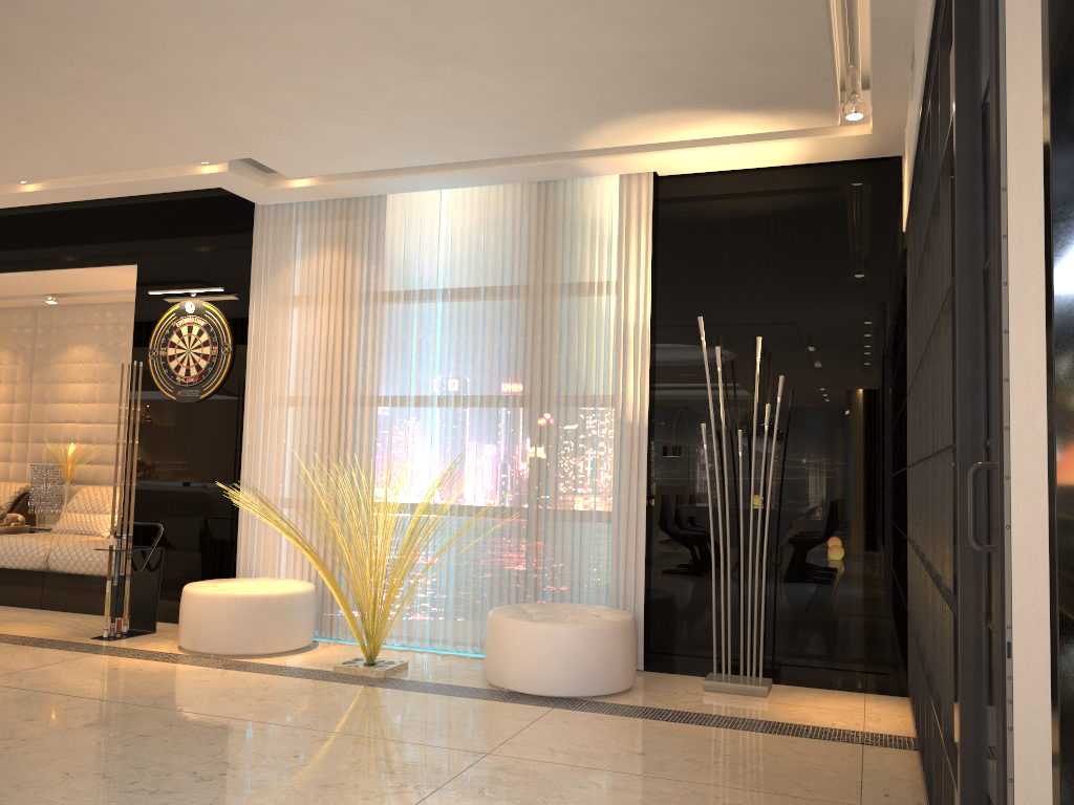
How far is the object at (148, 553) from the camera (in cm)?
552.7
